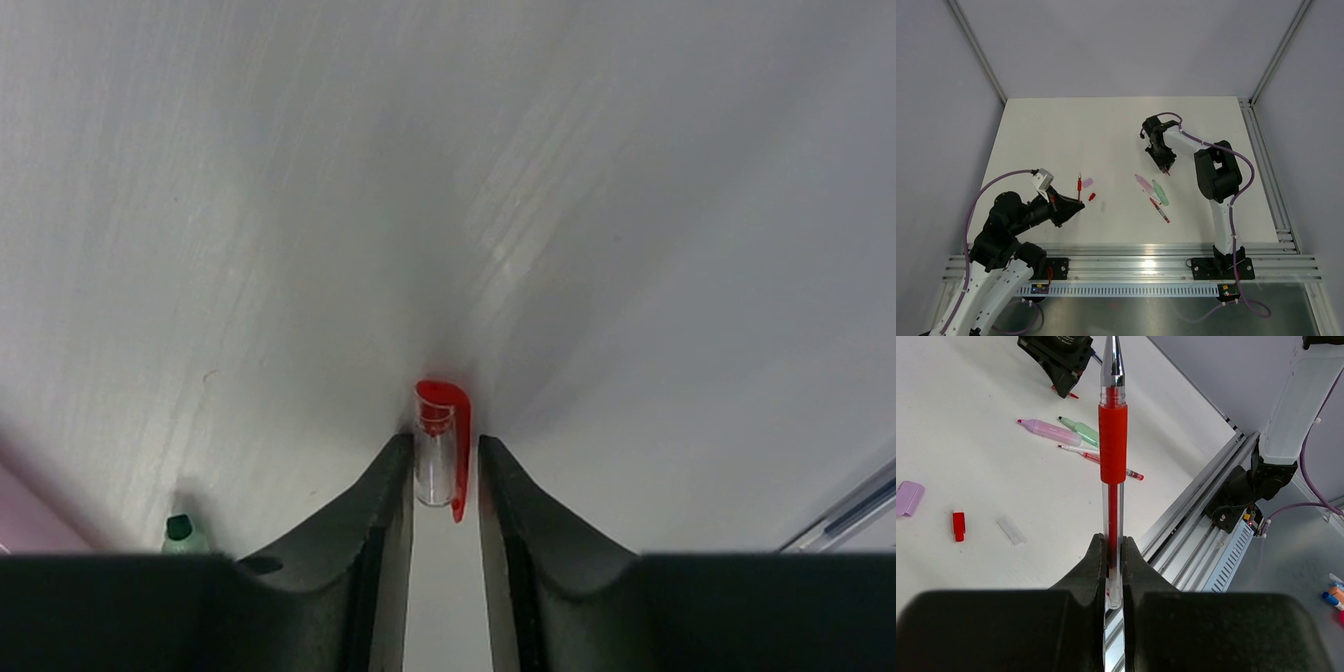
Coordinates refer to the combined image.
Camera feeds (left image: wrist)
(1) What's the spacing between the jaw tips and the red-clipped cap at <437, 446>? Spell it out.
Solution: eight millimetres
